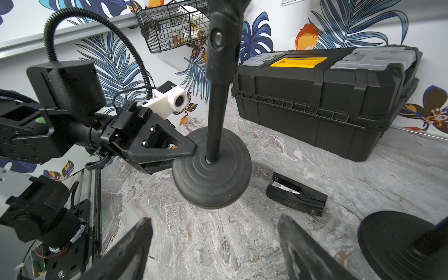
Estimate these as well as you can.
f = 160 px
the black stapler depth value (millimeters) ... 298
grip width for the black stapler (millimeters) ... 49
